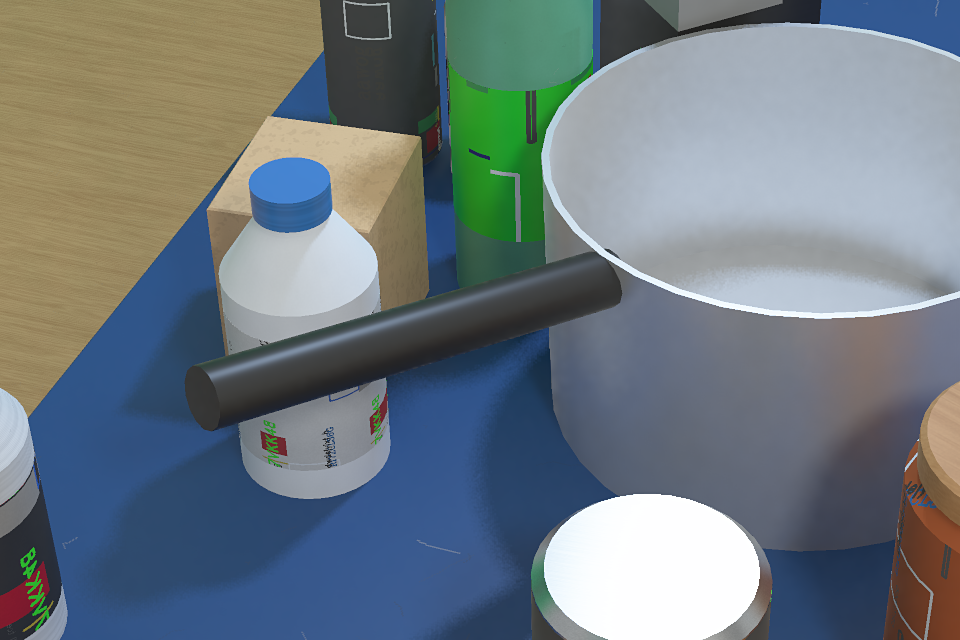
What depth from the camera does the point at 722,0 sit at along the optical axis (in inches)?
35.41

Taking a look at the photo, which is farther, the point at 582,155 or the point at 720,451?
the point at 582,155

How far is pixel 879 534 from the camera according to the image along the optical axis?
818 millimetres

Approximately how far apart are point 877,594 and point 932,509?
0.439 ft

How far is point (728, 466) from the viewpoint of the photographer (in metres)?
0.799

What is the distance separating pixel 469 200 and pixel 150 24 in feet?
5.510

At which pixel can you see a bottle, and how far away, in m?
(295, 294), 0.792 m

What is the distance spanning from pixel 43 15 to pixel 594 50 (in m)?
1.561

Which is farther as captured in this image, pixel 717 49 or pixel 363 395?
pixel 717 49

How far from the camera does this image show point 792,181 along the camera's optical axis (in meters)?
0.945

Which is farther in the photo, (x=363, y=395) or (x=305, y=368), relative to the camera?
(x=363, y=395)

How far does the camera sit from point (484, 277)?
93.1 cm

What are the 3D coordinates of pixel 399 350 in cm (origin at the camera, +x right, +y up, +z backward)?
(-2.7, -1.0, -72.1)

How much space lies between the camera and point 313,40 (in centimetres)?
248.2

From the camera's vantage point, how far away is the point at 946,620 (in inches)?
26.86

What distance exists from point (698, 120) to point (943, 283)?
129 millimetres

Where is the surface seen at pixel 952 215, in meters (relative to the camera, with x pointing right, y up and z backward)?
(0.200, 0.044, -0.913)

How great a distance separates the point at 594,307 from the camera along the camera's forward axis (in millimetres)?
774
